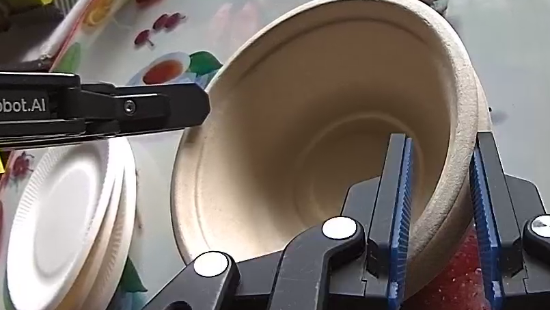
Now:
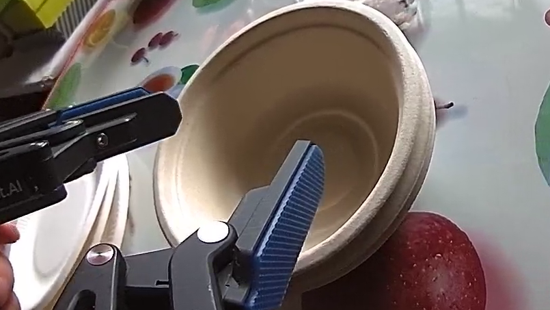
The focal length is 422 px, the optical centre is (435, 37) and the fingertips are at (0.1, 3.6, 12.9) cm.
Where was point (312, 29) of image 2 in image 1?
[356, 22]
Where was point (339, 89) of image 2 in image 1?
[380, 90]
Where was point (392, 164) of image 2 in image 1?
[450, 168]
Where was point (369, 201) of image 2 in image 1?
[433, 207]
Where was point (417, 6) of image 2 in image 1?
[447, 0]
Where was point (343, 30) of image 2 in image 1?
[389, 25]
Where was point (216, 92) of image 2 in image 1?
[248, 85]
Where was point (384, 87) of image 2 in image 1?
[432, 90]
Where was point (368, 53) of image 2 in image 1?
[415, 52]
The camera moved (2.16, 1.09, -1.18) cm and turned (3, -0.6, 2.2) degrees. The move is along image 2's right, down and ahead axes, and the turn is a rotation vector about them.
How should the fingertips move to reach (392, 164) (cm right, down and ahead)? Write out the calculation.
In image 1: (450, 168)
Lens distortion: small
Corrected for the turn = (450, 168) rotated by (-3, 0.6, -2.2) degrees = (460, 192)
Shift in x = 460 - 392 = 68 px
Pixels from centre = 460 - 435 = 25 px
Depth = (focal length × move right - pixels from centre × move ahead) / shift = (422 × 2.16 - 25 × (-1.18)) / 68 = (911.52 - (-29.5)) / 68 = 941.02 / 68 = 13.8 cm
Right of the camera = (x - centre x) × depth / focal length = (392 - 435) × 13.8 / 422 = -1.4 cm
Down from the camera = (y - centre y) × depth / focal length = (164 - 37) × 13.8 / 422 = 4.2 cm
From the fingertips = (right, down, depth) - fingertips = (-1.4, 4.2, 13.8) - (0.1, 3.6, 12.9) = (-1.5, 0.6, 0.9) cm
If I closed now, would that point be between the fingertips? maybe
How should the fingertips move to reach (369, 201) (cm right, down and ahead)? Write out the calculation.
In image 1: (433, 207)
Lens distortion: large, but it mostly cancels out here
Corrected for the turn = (433, 207) rotated by (-3, 0.6, -2.2) degrees = (445, 233)
Shift in x = 445 - 369 = 76 px
Pixels from centre = 445 - 435 = 10 px
Depth = (focal length × move right - pixels from centre × move ahead) / shift = (422 × 2.16 - 10 × (-1.18)) / 76 = (911.52 - (-11.8)) / 76 = 923.32 / 76 = 12.1 cm
Right of the camera ≈ -2.0 cm
Down from the camera ≈ 5.0 cm
From the fingertips = (right, down, depth) - fingertips = (-2.0, 5.0, 12.1) - (0.1, 3.6, 12.9) = (-2.1, 1.4, -0.8) cm
If I closed now, would that point be between the fingertips? maybe
